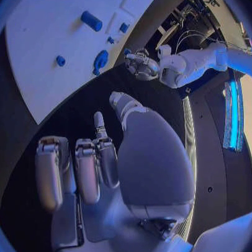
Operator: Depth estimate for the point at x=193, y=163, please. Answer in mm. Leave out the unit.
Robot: 1169
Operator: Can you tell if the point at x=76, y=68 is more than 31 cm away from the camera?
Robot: No
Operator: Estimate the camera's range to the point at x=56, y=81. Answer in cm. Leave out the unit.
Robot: 14
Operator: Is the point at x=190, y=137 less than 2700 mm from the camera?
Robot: Yes
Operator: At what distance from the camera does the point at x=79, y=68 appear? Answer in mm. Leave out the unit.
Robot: 190
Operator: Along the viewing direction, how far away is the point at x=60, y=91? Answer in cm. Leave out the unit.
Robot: 17
